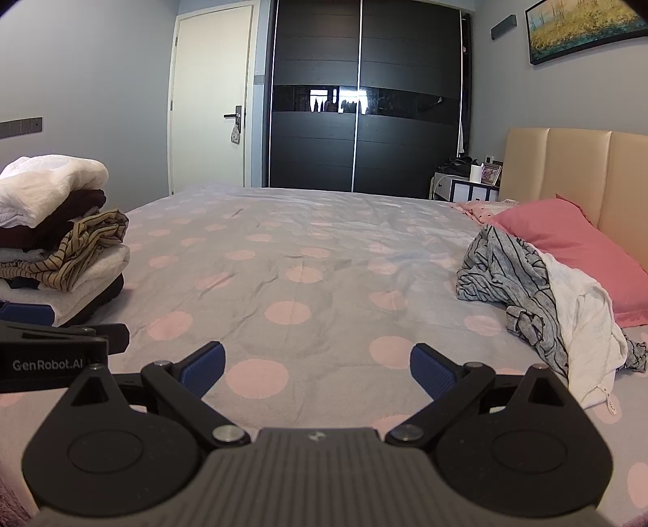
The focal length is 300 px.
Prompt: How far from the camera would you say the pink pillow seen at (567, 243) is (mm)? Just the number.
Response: 675

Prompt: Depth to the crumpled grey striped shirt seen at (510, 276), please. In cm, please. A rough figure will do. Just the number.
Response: 51

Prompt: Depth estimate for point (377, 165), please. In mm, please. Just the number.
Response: 2489

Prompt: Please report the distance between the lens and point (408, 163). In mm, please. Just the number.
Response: 2444

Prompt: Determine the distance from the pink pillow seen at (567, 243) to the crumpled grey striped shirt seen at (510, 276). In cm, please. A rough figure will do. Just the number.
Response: 40

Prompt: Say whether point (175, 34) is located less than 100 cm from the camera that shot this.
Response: nope

